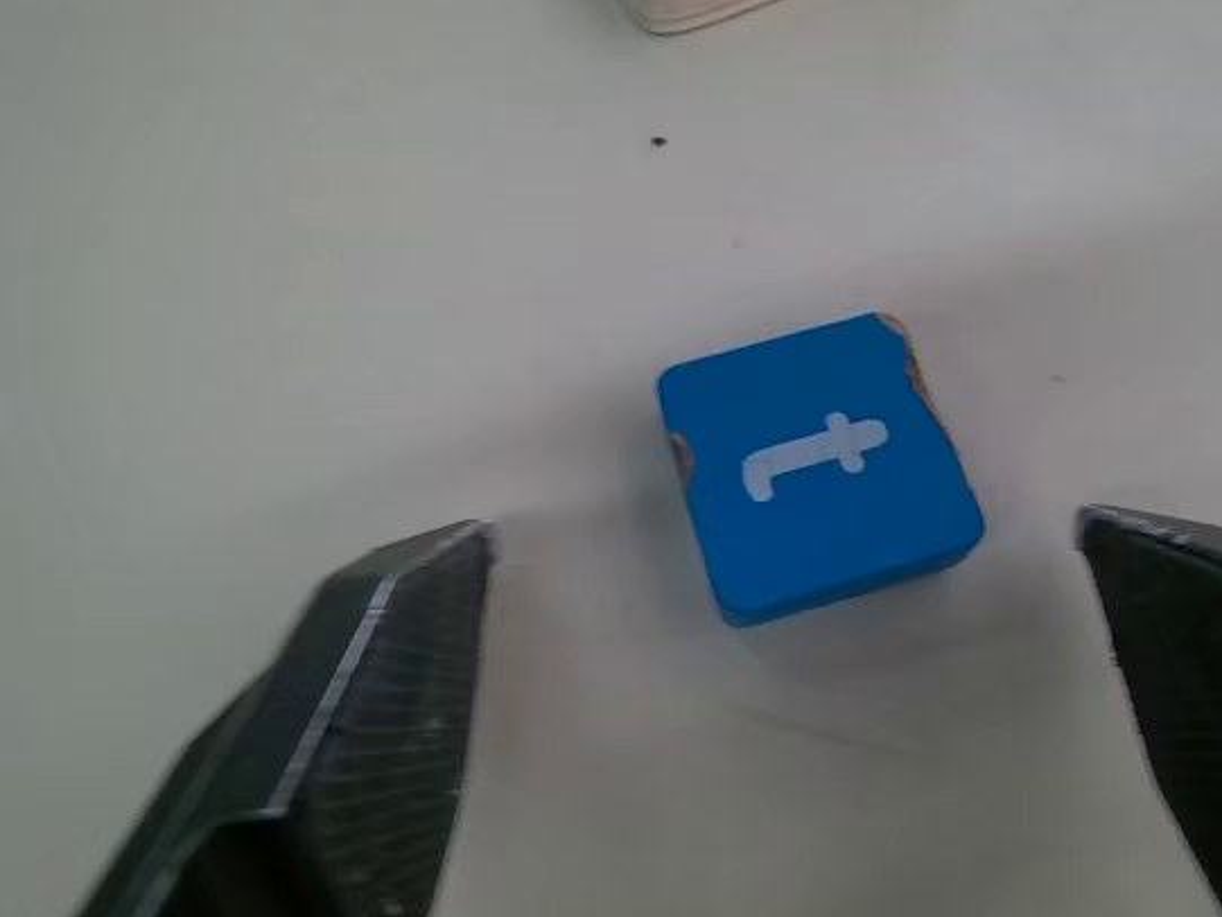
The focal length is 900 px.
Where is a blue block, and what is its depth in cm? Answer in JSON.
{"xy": [825, 484], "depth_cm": 10.0}
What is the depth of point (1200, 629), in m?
0.076
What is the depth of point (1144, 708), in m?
0.084
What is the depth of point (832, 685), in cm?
10.3
